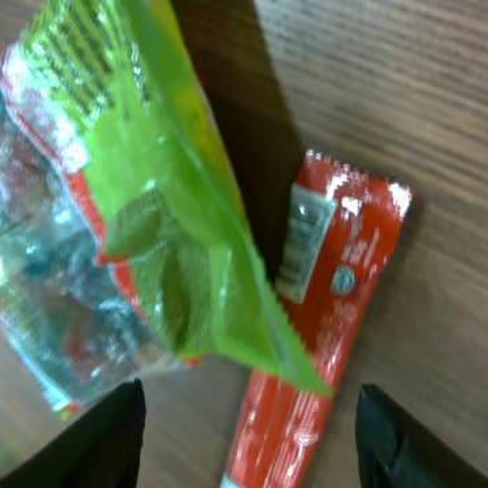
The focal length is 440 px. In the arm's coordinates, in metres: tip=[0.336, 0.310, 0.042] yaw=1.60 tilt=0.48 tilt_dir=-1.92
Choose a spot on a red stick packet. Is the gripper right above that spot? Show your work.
Red stick packet: pixel (349, 209)
Spot straight below the gripper: (290, 353)
Offset right in the picture ≈ 0.008 m
Offset up in the picture ≈ 0.036 m
Picture right, in the arm's axes = (cos(yaw), sin(yaw)) = (cos(1.60), sin(1.60)) = (-0.029, 1.000)
Picture up, in the arm's axes = (-sin(yaw), cos(yaw)) = (-1.000, -0.029)
Move = offset right × picture right + offset up × picture up = 0.008 × (-0.029, 1.000) + 0.036 × (-1.000, -0.029) = (-0.036, 0.007) m
New position = tip + move = (0.336, 0.310) + (-0.036, 0.007) = (0.300, 0.317) m
Distance to move = √((-0.036)² + 0.007²) = 0.037 m
Lined up (within 0.02 m)? 0.037 ≥ 0.02, so no
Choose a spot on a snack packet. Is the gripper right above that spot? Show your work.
Snack packet: pixel (95, 201)
Spot straight below the gripper: (290, 353)
Offset right in the picture ≈ -0.072 m
Offset up in the picture ≈ 0.033 m
Picture right, in the arm's axes = (cos(yaw), sin(yaw)) = (cos(1.60), sin(1.60)) = (-0.029, 1.000)
Picture up, in the arm's axes = (-sin(yaw), cos(yaw)) = (-1.000, -0.029)
Move = offset right × picture right + offset up × picture up = -0.072 × (-0.029, 1.000) + 0.033 × (-1.000, -0.029) = (-0.031, -0.073) m
New position = tip + move = (0.336, 0.310) + (-0.031, -0.073) = (0.305, 0.237) m
Distance to move = √((-0.031)² + (-0.073)²) = 0.079 m
Lined up (within 0.02 m)? 0.079 ≥ 0.02, so no
